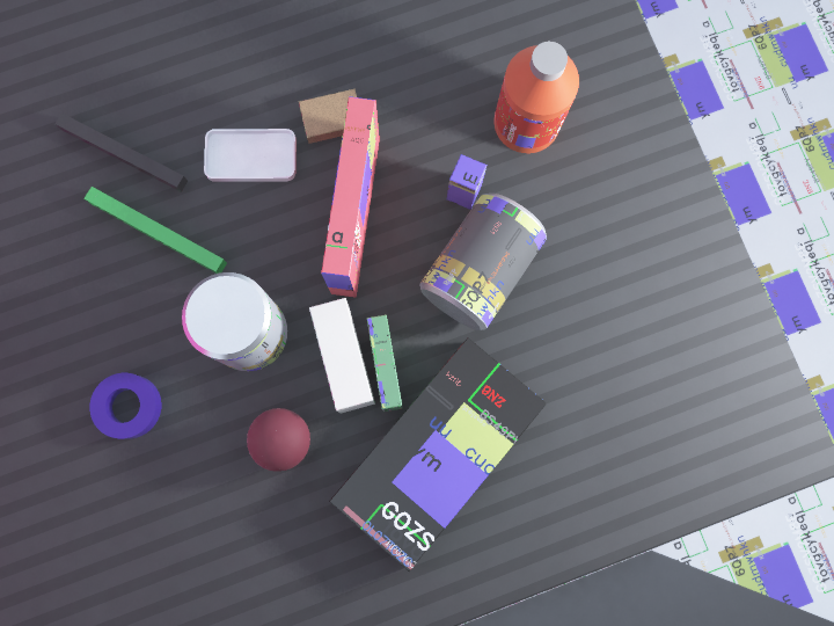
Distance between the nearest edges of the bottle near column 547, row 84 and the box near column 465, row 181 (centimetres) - 4.9 cm
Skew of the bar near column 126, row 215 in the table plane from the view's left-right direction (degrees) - 29°
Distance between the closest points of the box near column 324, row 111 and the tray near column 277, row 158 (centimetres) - 1.1 cm
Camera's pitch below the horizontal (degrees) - 81°
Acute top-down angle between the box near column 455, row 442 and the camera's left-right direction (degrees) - 50°
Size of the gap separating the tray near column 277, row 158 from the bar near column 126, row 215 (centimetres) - 6.4 cm
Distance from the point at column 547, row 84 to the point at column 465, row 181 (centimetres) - 11.2 cm
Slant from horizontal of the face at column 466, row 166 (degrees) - 0°
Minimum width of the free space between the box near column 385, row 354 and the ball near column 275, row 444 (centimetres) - 7.0 cm
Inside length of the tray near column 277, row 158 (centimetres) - 8.5 cm
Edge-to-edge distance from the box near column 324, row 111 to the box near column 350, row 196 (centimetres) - 0.4 cm
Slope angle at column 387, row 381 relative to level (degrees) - 0°
